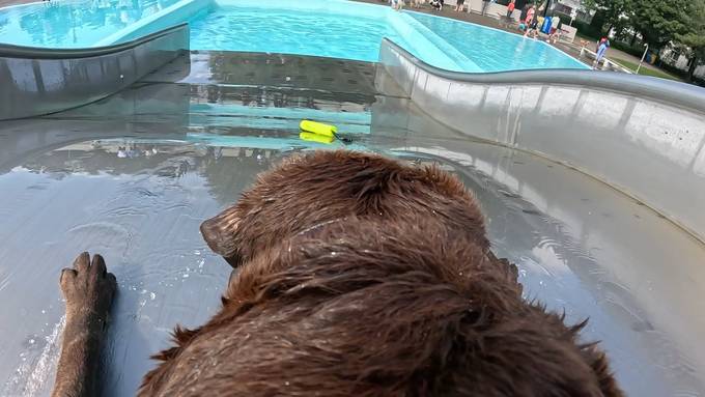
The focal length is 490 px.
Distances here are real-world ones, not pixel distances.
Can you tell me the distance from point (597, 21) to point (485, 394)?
47.2 m

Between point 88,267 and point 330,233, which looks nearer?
point 330,233

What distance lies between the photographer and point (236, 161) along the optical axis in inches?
132

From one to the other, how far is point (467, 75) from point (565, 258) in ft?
11.2

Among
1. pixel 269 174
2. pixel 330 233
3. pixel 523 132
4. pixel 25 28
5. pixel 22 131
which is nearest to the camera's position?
pixel 330 233

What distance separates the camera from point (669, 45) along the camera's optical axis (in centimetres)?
3656

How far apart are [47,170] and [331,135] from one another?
2.18 metres

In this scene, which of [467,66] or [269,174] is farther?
[467,66]

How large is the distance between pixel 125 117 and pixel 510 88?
11.9 feet

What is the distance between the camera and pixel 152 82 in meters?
5.66

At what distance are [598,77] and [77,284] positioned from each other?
3855mm

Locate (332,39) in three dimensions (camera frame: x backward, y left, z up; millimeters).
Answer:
(-14352, 593, 4653)

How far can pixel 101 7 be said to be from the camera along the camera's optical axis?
12.9m

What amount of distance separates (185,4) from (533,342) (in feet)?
48.9

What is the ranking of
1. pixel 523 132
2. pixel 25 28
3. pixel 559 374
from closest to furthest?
pixel 559 374, pixel 523 132, pixel 25 28

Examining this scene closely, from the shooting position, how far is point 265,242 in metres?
1.29

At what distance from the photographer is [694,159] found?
3031 millimetres

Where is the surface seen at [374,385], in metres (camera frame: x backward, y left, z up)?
(-0.57, -0.03, -0.22)

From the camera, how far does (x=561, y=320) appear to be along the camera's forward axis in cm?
84

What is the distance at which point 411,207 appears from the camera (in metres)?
1.20

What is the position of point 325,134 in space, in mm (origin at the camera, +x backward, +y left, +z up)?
(-4305, 242, 566)

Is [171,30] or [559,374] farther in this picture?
[171,30]

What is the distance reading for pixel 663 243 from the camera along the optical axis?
2.79 meters
